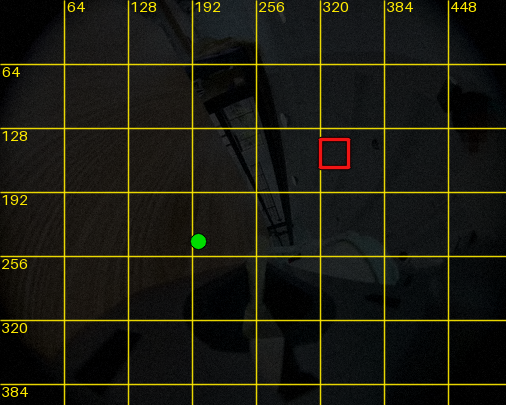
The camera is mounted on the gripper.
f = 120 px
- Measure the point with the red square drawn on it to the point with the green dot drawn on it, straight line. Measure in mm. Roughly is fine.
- distance from the point with the red square drawn on it to the point with the green dot drawn on it is roughly 4661 millimeters
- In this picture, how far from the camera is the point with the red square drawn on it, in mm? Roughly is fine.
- The estimated depth of the point with the red square drawn on it from the camera is 3400 millimeters.
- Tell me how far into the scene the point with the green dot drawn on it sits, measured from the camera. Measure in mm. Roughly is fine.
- The image puts the point with the green dot drawn on it at a depth of 138 millimeters.
